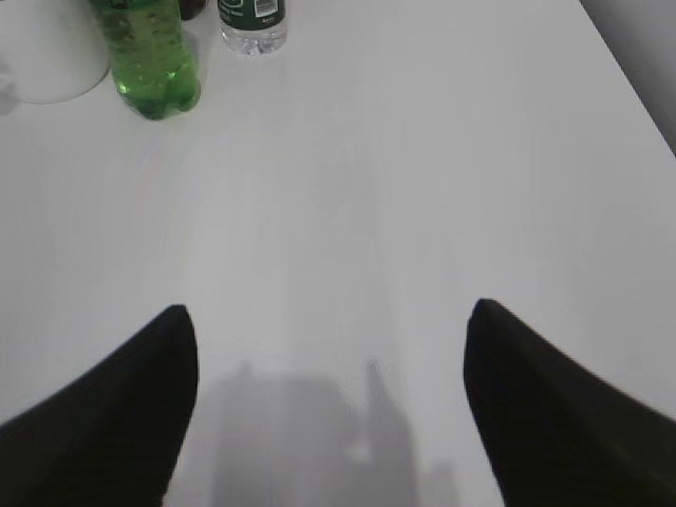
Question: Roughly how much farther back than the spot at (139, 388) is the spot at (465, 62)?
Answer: 33.2 cm

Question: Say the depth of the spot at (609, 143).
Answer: 37.2 cm

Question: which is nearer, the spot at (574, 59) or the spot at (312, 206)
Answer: the spot at (312, 206)

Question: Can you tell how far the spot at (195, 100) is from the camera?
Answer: 38.6 cm

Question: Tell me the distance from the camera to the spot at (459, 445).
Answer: 25.3 cm

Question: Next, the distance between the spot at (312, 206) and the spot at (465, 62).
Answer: 19.0 cm

